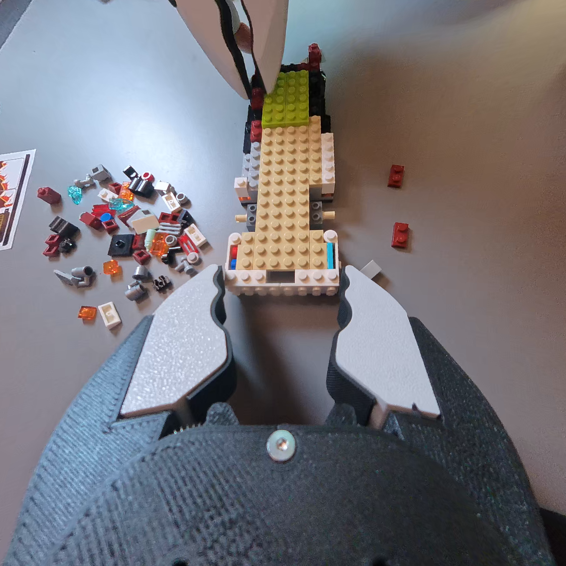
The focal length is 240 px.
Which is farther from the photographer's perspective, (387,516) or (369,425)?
(369,425)

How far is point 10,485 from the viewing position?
0.431ft

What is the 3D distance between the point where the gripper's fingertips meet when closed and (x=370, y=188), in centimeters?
8.7

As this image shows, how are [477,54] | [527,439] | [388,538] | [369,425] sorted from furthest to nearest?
[477,54], [527,439], [369,425], [388,538]

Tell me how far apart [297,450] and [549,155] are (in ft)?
0.779

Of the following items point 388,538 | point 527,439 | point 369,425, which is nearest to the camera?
point 388,538

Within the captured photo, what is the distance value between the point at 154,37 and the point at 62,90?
0.105 meters

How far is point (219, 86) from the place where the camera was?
21.2 centimetres

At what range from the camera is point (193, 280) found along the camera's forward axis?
0.360 feet

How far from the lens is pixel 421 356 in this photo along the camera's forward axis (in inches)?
2.95

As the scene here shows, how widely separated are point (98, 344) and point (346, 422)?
0.163 m

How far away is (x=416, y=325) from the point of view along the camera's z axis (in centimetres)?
8.6

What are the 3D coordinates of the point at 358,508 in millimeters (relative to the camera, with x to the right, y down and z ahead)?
(13, 40, 42)

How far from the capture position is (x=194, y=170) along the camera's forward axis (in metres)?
0.186

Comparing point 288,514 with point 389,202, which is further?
point 389,202

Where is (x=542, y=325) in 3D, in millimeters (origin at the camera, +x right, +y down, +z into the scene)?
(141, 23, 129)

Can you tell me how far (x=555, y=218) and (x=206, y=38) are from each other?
0.239m

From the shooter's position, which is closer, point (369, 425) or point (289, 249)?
point (369, 425)

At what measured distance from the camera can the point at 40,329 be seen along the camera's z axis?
0.519 feet

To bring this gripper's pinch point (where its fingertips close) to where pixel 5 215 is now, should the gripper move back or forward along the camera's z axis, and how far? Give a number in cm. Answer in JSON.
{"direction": "forward", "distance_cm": 4.7}

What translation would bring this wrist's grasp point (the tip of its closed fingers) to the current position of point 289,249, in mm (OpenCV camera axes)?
(4, -10, -10)

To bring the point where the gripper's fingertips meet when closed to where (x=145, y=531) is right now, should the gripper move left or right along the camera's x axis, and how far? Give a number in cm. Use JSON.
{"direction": "left", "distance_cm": 2.2}

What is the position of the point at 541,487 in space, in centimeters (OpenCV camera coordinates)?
(11.9, 9.4, 10.9)

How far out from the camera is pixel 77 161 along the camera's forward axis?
0.201m

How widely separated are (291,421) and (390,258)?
4.41 inches

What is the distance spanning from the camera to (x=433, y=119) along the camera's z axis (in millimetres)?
177

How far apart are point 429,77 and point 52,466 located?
0.970 ft
